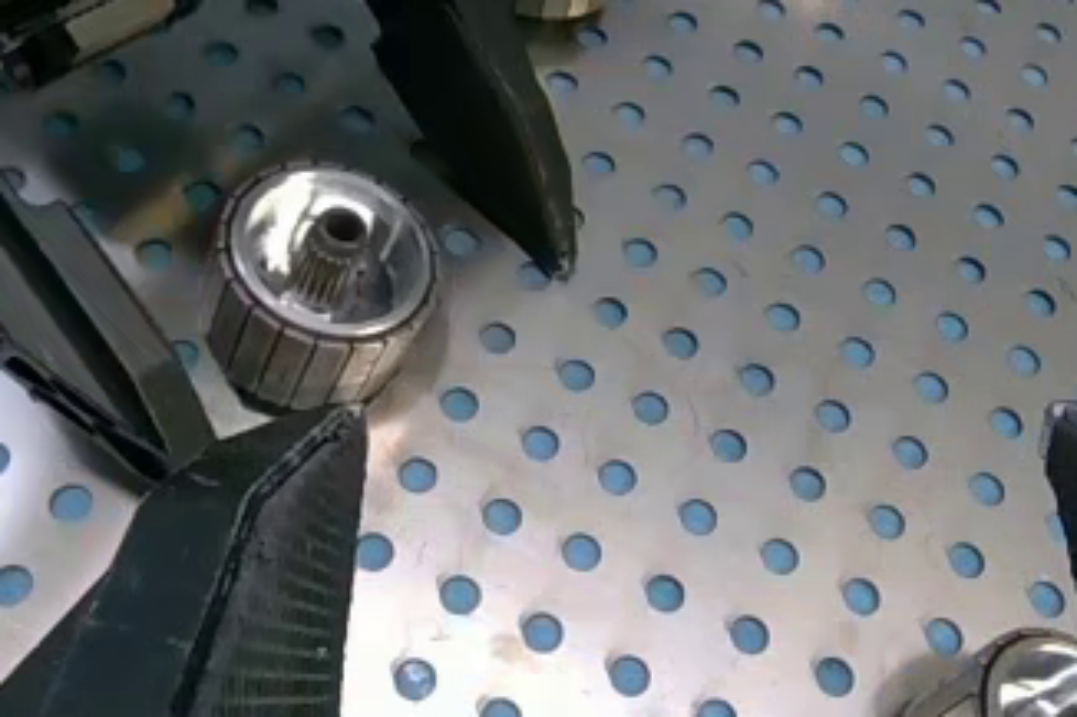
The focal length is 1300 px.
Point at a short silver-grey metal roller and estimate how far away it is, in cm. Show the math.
Pixel: (328, 269)
Edges: (219, 285), (437, 285)
Apparent size = 437 - 219 = 218 px
True size ≈ 3.4 cm
Depth = focal length × true size / apparent size = 1300 × 3.4 / 218 = 20.3 cm
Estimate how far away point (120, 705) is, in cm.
6.6
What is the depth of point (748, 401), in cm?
22.9
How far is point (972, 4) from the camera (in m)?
0.30
